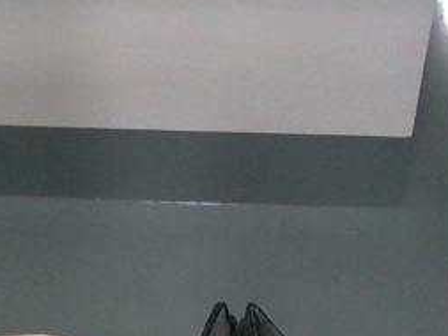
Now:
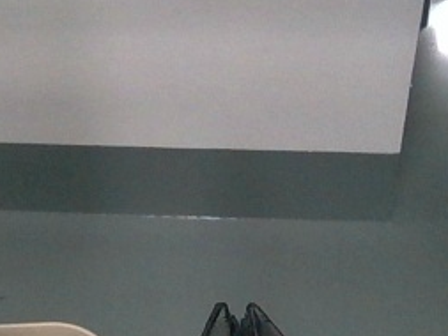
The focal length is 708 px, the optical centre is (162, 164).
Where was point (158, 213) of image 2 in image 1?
[155, 198]
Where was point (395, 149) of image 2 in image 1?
[407, 132]
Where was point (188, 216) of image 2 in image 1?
[187, 202]
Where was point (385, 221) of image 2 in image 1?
[394, 208]
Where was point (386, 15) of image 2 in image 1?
out of view
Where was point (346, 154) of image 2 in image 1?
[354, 138]
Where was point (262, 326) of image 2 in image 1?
on the gripper
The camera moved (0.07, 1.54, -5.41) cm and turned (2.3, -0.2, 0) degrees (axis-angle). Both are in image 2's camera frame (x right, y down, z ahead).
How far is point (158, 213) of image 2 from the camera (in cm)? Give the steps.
Same point in image 1: (155, 198)
Lens distortion: small
Without the rotation = (155, 198) rotated by (-2.3, 0.2, 0) degrees = (157, 227)
Shift in y = 227 − 213 = 14 px
Pixels from centre = 227 − 164 = 63 px
Depth = (focal length × move down − pixels from centre × move ahead) ÷ shift = (708 × 1.54 − 63 × (-5.41)) ÷ 14 = (1090.32 − (-340.83)) ÷ 14 = 1431.15 ÷ 14 = 102.2 cm
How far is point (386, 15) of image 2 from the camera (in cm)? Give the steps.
Same point in image 1: out of view, so can't triangulate
Depth ≈ 84.8 cm
